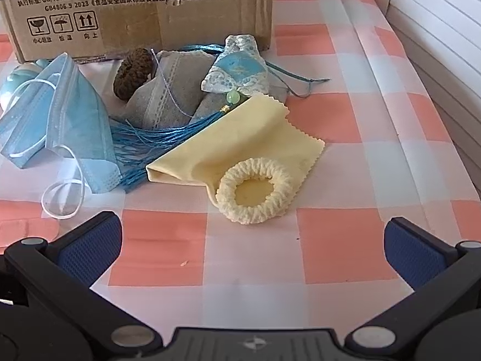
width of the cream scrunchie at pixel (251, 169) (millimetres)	48
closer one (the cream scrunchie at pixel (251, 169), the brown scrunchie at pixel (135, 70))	cream scrunchie
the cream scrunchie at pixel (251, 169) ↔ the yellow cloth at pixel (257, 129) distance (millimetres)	30
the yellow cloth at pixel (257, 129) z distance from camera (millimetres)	271
